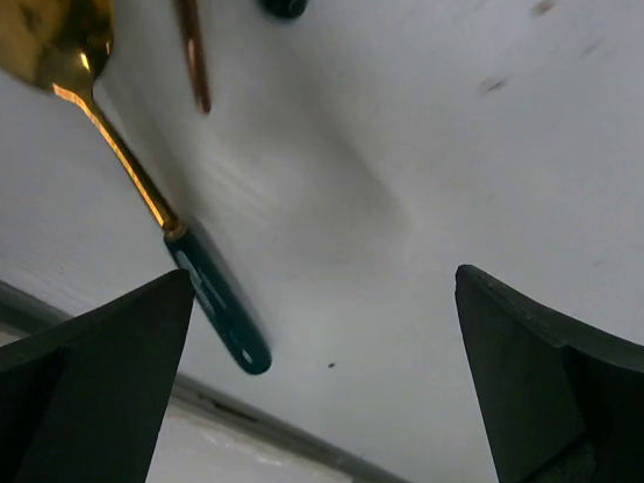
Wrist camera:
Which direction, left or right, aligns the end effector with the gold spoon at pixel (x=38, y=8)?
Left.

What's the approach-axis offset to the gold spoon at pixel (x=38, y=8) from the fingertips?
1.2 inches.

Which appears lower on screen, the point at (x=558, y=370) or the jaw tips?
The point at (x=558, y=370).

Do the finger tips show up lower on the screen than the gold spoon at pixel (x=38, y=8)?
Yes.

